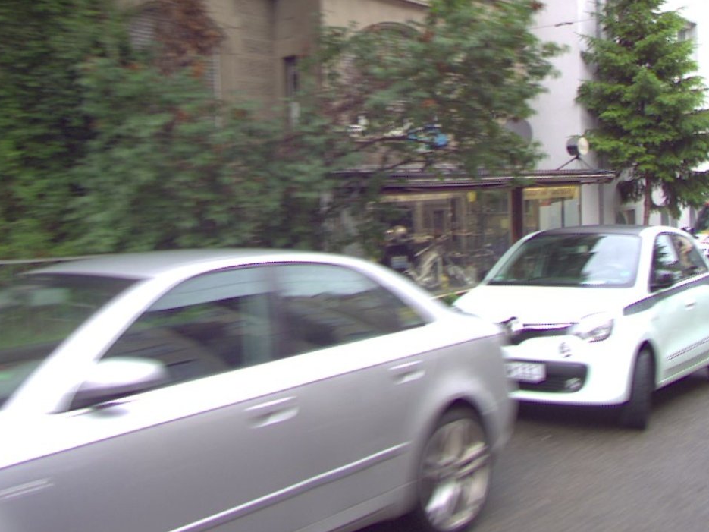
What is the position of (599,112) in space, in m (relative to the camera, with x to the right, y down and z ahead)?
(6.79, -4.16, 21.65)

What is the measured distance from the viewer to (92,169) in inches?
357

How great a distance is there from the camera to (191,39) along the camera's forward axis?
30.1 ft

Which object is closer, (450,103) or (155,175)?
(155,175)

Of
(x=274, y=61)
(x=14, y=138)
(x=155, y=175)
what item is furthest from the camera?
(x=274, y=61)

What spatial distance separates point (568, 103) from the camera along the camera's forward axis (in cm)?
2145

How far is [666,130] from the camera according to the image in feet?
65.4

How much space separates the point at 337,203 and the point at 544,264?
292 centimetres

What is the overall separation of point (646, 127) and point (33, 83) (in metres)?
16.0

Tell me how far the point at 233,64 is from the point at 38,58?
3.49 meters

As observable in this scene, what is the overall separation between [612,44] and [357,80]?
47.5ft

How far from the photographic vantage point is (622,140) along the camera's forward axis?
20099mm

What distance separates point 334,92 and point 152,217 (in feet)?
8.15

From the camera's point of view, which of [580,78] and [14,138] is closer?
[14,138]

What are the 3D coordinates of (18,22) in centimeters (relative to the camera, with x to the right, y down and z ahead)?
(-439, -305, 925)

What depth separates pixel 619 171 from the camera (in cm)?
2166

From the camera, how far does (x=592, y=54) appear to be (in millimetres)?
21403

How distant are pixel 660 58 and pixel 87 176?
54.5ft

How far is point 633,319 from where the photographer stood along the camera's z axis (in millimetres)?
5989

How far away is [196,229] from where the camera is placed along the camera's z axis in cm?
802

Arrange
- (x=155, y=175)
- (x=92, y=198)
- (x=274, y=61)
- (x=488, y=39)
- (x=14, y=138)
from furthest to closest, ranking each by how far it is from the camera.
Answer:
1. (x=274, y=61)
2. (x=14, y=138)
3. (x=92, y=198)
4. (x=488, y=39)
5. (x=155, y=175)

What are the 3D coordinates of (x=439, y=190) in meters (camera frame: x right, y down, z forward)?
(1.43, -1.27, 13.07)

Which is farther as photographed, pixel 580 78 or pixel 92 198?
pixel 580 78
